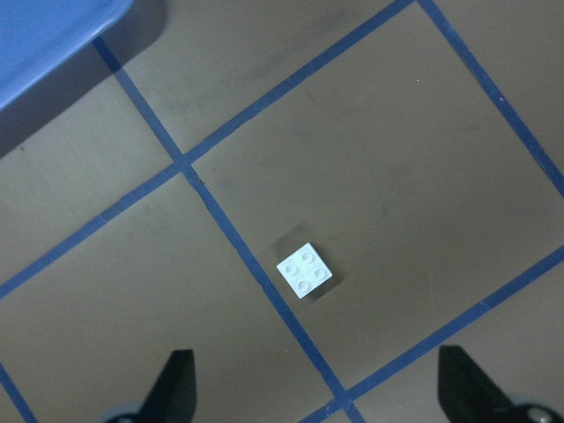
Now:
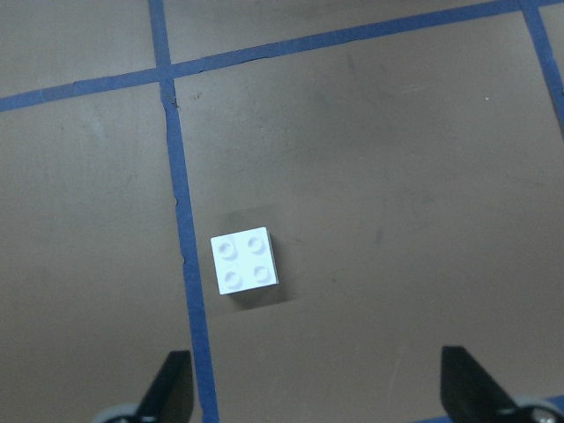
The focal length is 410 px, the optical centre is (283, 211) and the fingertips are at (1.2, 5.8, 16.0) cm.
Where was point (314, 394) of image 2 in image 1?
[385, 329]
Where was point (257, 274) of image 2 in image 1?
[318, 275]
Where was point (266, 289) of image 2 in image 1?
[327, 281]
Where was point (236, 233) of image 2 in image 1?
[291, 255]
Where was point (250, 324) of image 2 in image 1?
[325, 306]
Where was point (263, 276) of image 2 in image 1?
[322, 274]
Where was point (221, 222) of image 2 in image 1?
[275, 249]
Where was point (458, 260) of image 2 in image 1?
[443, 203]
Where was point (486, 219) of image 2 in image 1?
[451, 167]
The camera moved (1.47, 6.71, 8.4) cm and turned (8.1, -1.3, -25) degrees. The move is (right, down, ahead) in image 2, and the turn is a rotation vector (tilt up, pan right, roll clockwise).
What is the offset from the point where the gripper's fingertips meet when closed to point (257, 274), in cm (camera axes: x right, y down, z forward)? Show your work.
In image 1: (318, 275)
Lens distortion: small
With the camera's turn undone = (318, 275) rotated by (-8.1, 1.3, 25) degrees = (284, 346)
Disparity in y = 346 - 274 = 72 px
Pixels from centre = 346 - 211 = 135 px
Depth = (focal length · move down - pixels from centre · move ahead) / disparity = (410 · 6.71 - 135 · 8.4) / 72 = (2751.1 - 1134) / 72 = 1617.1 / 72 = 22.5 cm
Right of the camera = (x - centre x) · depth / focal length = (257 - 283) · 22.5 / 410 = -1.4 cm
Down from the camera = (y - centre y) · depth / focal length = (274 - 211) · 22.5 / 410 = 3.5 cm
From the fingertips = (right, down, depth) - fingertips = (-1.4, 3.5, 22.5) - (1.2, 5.8, 16.0) = (-2.6, -2.3, 6.5) cm
Between the fingers? no
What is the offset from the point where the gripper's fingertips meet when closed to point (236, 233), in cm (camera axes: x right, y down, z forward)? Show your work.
In image 1: (291, 255)
Lens distortion: small
With the camera's turn undone = (291, 255) rotated by (-8.1, 1.3, 25) degrees = (268, 314)
Disparity in y = 314 - 233 = 81 px
Pixels from centre = 314 - 211 = 103 px
Depth = (focal length · move down - pixels from centre · move ahead) / disparity = (410 · 6.71 - 103 · 8.4) / 81 = (2751.1 - 865.2) / 81 = 1885.9 / 81 = 23.3 cm
Right of the camera = (x - centre x) · depth / focal length = (236 - 283) · 23.3 / 410 = -2.7 cm
Down from the camera = (y - centre y) · depth / focal length = (233 - 211) · 23.3 / 410 = 1.3 cm
From the fingertips = (right, down, depth) - fingertips = (-2.7, 1.3, 23.3) - (1.2, 5.8, 16.0) = (-3.9, -4.5, 7.3) cm
Between the fingers? no
